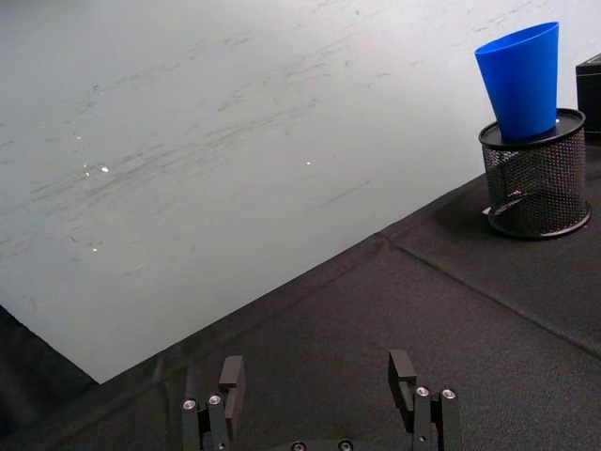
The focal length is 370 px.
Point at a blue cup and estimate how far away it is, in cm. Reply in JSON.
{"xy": [518, 63], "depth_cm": 29.6}
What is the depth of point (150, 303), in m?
0.700
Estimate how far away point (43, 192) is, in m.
0.589
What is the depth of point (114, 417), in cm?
35.3
